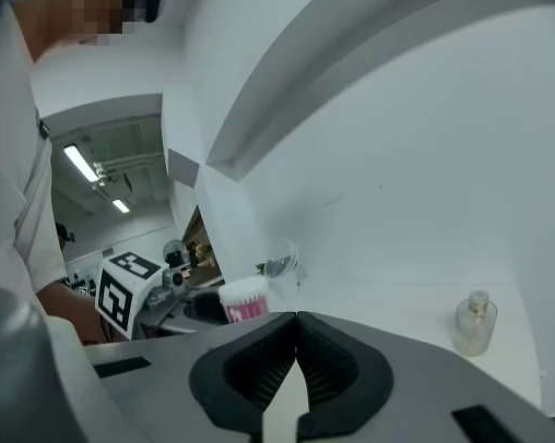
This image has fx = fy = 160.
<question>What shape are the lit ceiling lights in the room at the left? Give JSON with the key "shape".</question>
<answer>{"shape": "long and rectangular"}</answer>
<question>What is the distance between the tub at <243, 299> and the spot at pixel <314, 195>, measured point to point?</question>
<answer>47.6 cm</answer>
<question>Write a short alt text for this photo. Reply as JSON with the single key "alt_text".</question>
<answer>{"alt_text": "Wide-angle view past black gripper jaws toward a small bottle and a white-and-pink tub against pale walls, with a marker-covered device in the background."}</answer>
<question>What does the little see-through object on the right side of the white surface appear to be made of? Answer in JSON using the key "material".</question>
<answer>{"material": "glass or clear plastic"}</answer>
